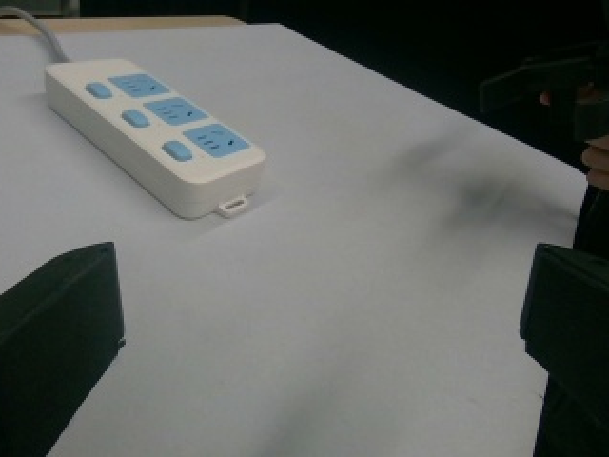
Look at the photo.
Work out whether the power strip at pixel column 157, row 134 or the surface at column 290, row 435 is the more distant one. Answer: the power strip at pixel column 157, row 134
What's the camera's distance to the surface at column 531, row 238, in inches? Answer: 14.3 inches
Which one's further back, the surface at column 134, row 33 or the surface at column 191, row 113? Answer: the surface at column 134, row 33
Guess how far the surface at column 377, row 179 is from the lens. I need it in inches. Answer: 14.1 inches
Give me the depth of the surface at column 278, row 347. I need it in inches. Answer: 7.9 inches
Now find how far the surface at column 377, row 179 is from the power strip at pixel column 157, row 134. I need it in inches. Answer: 7.4 inches
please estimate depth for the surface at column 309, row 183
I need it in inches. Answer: 12.7 inches
